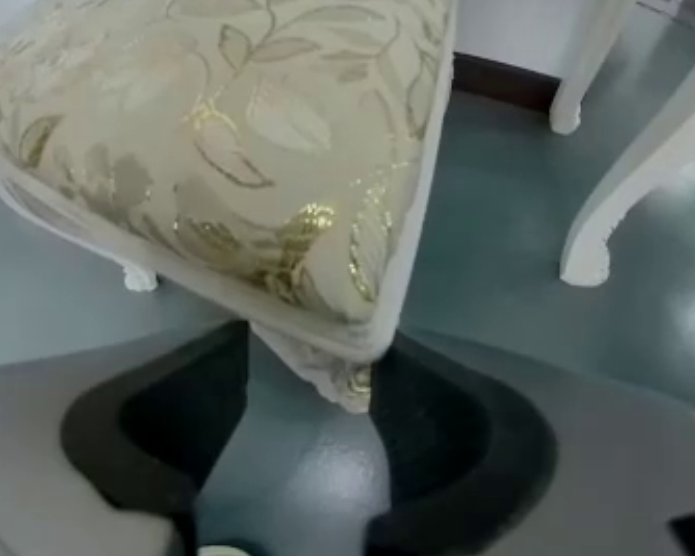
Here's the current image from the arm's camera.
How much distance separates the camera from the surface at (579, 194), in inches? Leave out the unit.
21.8
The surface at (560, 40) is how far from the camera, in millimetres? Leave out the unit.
473
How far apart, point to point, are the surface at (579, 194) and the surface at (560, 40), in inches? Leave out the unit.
12.9
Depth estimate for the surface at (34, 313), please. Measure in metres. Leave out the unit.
0.428
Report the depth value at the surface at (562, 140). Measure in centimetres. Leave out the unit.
60.1
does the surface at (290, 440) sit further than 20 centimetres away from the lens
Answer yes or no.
Yes.
